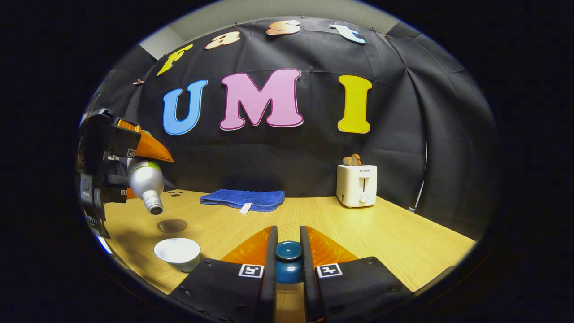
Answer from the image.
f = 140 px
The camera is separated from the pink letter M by 0.56 meters.
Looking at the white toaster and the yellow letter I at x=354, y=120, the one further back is the yellow letter I.
